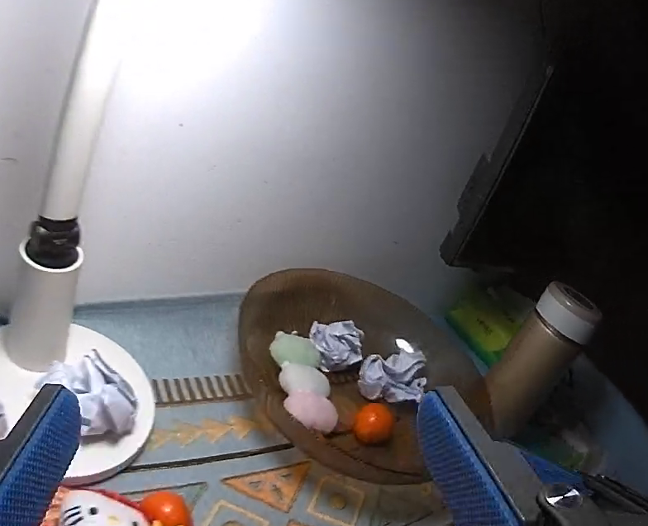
At what distance from the camera does the spot at x=615, y=62 appear?
0.428 m
What's the depth to the spot at x=443, y=113?
0.536 m
How much deeper does the spot at x=410, y=314 sit in the image than the spot at x=5, y=34?
0.315 m
How far does the spot at x=179, y=51 lie from the point of view of this shot?
0.349 m
Say the depth of the spot at x=645, y=294.
0.548 m
